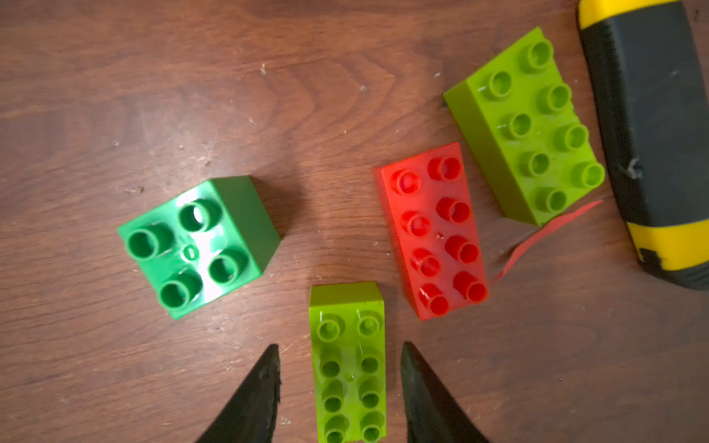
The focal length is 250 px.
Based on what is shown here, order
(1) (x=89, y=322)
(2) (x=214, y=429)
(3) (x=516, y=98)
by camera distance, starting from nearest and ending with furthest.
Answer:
(2) (x=214, y=429) < (3) (x=516, y=98) < (1) (x=89, y=322)

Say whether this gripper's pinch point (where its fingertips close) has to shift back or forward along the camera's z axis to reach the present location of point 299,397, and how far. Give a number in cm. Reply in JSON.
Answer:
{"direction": "forward", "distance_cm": 3.4}

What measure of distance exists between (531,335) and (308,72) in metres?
0.165

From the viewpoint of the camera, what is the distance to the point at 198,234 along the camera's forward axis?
0.070 metres

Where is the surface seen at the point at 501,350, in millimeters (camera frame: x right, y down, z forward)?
(86, 67, 134)

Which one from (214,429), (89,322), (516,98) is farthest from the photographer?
(89,322)

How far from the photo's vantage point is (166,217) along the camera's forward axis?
0.071 m

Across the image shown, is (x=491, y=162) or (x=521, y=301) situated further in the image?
(x=521, y=301)

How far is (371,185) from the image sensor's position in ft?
0.363

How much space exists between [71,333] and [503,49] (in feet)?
0.733

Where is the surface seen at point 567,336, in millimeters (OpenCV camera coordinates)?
(123, 61, 135)

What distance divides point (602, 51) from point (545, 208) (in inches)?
2.37

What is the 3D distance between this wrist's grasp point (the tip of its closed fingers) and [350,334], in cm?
0.9

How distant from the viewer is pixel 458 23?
10.0 cm

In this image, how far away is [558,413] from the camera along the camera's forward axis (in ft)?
0.477

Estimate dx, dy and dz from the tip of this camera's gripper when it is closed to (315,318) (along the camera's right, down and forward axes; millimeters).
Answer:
(-11, -13, 3)

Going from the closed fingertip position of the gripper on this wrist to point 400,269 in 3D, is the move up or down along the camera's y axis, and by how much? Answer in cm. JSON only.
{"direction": "up", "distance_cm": 2.8}

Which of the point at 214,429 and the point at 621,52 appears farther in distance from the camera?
the point at 621,52

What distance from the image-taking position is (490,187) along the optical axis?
0.114m

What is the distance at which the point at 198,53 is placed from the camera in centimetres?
9.5

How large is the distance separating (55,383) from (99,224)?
0.079 m

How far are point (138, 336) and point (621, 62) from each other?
0.743 ft

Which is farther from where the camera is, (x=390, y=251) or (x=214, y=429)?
(x=390, y=251)

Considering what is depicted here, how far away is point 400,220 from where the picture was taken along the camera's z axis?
96 mm

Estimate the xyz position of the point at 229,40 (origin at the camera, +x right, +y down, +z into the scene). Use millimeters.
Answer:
(-43, -63, 95)

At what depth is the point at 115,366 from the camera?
0.388 feet

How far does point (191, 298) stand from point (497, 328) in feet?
0.466
